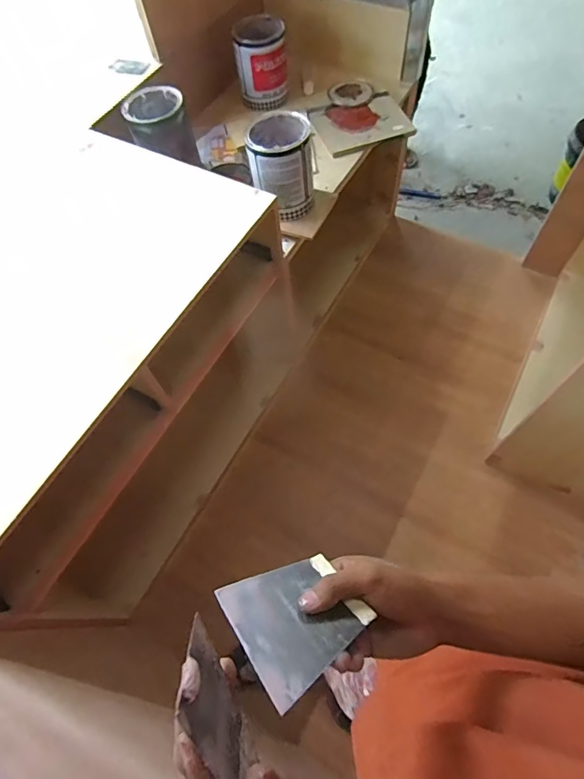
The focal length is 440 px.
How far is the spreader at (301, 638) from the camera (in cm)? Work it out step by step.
Edge pixels: (215, 589), (291, 709)
Actual size ~ 11.4 cm
Size in the image = sqrt((291 - 215)**2 + (709 - 589)**2) = 142 px
Distance = focal length * actual size / size in the image = 440 * 11.4 / 142 = 35.3 cm
